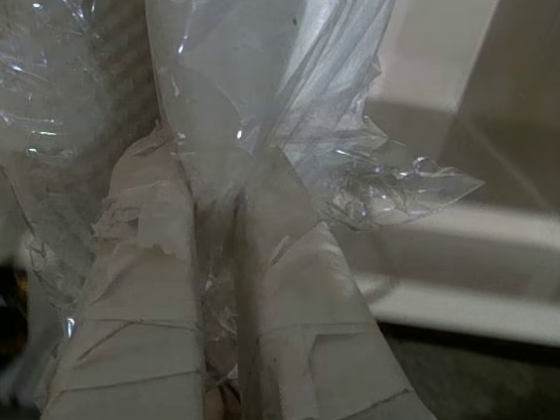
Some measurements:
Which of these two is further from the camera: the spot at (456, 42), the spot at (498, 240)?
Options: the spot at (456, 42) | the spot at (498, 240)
the spot at (456, 42)
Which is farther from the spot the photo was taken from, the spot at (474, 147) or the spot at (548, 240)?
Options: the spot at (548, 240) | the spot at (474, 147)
the spot at (474, 147)
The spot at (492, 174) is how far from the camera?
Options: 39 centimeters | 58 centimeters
39 centimeters
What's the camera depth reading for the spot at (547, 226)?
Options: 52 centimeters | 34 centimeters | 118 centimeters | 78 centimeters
34 centimeters
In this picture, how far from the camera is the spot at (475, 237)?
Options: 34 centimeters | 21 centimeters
34 centimeters
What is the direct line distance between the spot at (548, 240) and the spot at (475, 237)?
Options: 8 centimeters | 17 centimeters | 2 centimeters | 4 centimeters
4 centimeters
